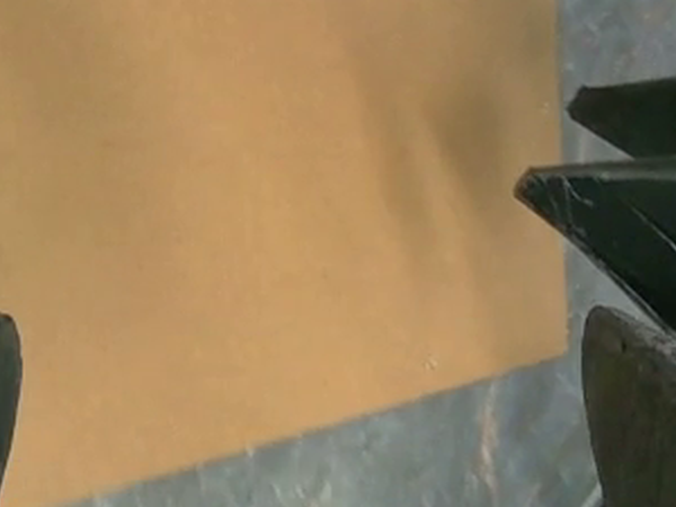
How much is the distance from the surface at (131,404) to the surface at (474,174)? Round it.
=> Around 19 centimetres.
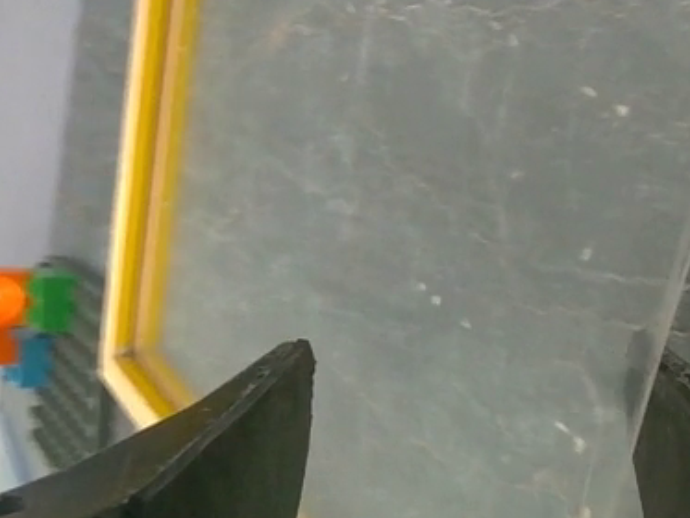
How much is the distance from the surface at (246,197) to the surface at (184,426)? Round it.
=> Around 22 centimetres.
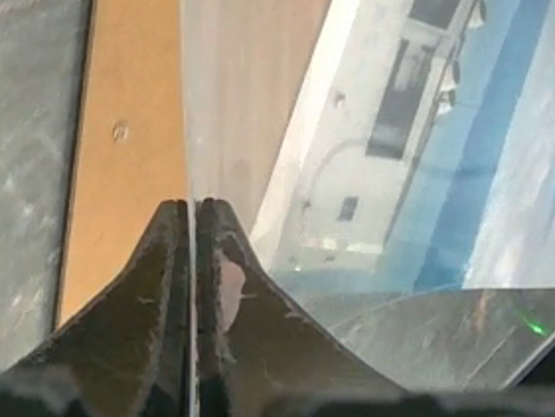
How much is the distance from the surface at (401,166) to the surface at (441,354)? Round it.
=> Around 13 centimetres.
